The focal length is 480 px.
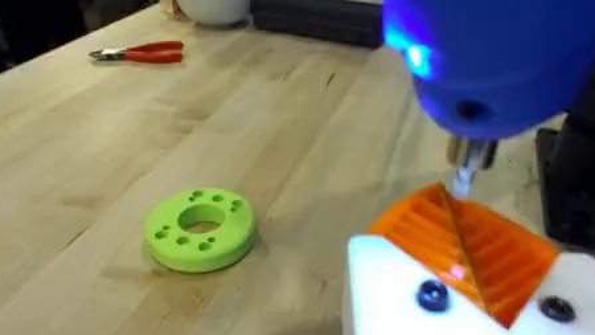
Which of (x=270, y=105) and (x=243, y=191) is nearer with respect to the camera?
(x=243, y=191)

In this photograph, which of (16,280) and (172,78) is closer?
(16,280)

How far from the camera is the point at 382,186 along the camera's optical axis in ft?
1.572

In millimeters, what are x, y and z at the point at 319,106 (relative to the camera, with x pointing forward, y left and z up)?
(621, -29, 78)

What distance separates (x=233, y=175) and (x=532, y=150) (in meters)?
0.340

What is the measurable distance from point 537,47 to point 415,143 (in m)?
0.476

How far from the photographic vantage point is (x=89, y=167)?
0.498m

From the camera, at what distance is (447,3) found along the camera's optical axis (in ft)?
0.262

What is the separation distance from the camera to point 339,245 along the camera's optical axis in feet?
1.327

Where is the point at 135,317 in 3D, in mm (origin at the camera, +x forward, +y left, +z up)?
(345, 114, -105)

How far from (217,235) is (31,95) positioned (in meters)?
0.392

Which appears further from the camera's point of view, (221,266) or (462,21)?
(221,266)

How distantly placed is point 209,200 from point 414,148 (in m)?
0.244

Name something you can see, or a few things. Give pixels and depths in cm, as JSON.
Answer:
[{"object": "screwdriver", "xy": [508, 15], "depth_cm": 7.7}]

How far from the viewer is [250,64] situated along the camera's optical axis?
2.391ft

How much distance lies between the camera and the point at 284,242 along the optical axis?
0.408 m

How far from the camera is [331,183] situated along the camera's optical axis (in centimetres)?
48.0

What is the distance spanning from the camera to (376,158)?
52.1cm
